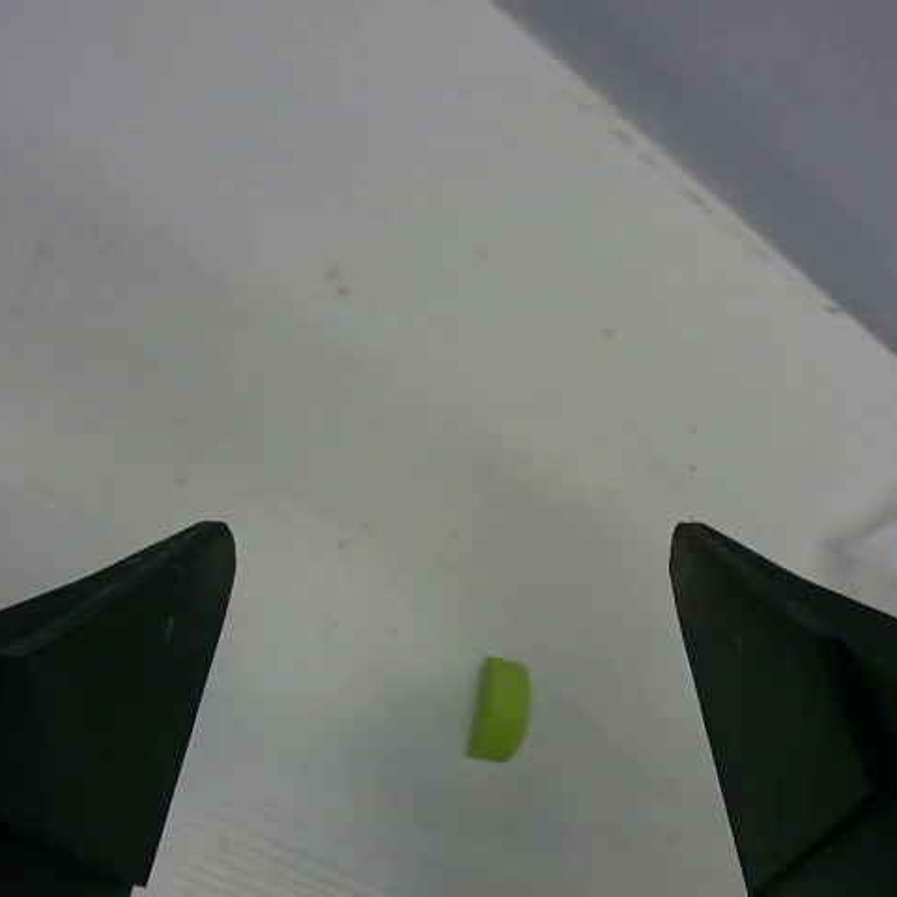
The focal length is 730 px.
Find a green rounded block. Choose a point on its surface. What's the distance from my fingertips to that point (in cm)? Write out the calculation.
Where the fingertips would meet: at (444, 574), depth ~ 14.8 cm
Green rounded block: at (503, 692), depth ~ 40.3 cm
Forward = object depth - fingertip depth = 40.3 - 14.8 = 25.5 cm
Right of the fingertips ~ 1.9 cm
Down from the fingertips ~ 10.7 cm
Straight-line distance = sqrt(forward**2 + right**2 + down**2) = sqrt(25.5**2 + 1.9**2 + 10.7**2) = 27.7 cm
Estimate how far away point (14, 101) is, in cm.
34.0
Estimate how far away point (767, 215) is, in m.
0.567
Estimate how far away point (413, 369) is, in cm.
41.1
